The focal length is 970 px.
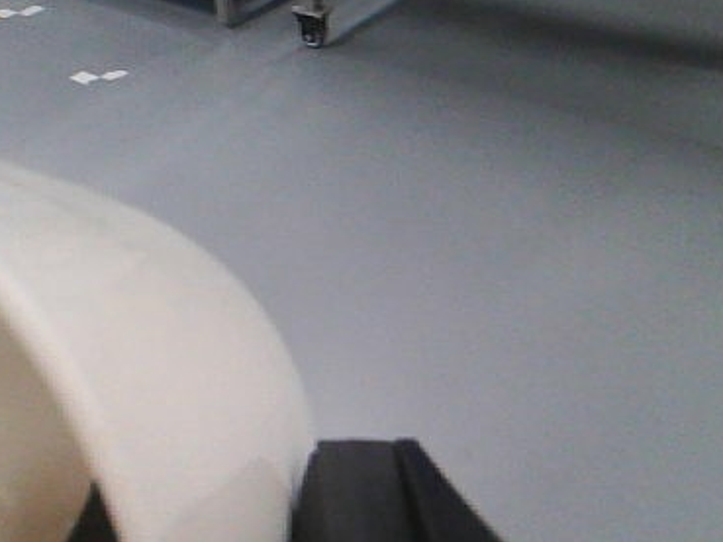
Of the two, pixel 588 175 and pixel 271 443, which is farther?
pixel 588 175

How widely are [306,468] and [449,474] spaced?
4.427 ft

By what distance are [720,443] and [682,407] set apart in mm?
73

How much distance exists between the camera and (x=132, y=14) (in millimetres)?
2781

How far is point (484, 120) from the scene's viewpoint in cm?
215.0

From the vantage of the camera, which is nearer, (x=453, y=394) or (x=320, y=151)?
(x=453, y=394)

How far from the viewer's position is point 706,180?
1.92m

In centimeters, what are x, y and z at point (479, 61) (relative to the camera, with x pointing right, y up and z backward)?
(27.8, 50.3, -236.4)

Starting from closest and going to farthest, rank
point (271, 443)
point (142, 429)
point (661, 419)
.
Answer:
point (142, 429)
point (271, 443)
point (661, 419)

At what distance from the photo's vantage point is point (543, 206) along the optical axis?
1.90 m

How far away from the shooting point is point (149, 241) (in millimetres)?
133

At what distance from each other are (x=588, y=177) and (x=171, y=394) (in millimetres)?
1931

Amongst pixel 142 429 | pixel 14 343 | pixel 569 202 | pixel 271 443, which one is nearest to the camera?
pixel 142 429

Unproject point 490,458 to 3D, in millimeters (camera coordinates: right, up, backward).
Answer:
(185, -273, -1451)

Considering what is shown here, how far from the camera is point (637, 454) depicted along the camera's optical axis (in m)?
1.44

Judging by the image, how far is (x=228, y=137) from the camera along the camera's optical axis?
220.1 centimetres

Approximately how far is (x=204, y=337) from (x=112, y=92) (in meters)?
2.43

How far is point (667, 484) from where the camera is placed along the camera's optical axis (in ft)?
4.60

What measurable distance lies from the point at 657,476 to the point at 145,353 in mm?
1407

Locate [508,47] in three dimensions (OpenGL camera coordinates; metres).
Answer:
(0.350, 0.540, -2.390)

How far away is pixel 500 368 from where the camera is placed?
1.59 m

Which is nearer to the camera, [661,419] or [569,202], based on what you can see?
[661,419]

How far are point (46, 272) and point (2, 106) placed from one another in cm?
251.3
